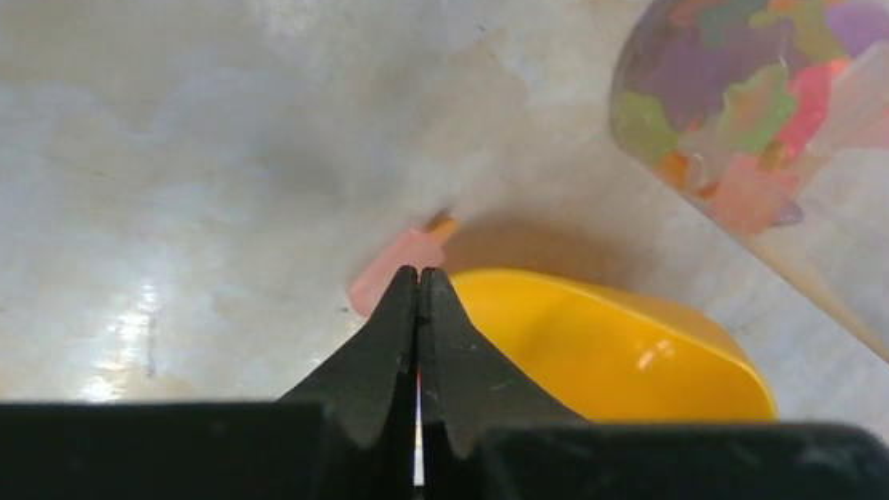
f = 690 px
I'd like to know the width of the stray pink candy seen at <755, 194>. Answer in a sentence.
The width across the stray pink candy seen at <755, 194> works out to 0.6 inches.
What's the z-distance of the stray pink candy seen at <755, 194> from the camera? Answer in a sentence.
The z-distance from the camera to the stray pink candy seen at <755, 194> is 6.2 inches.
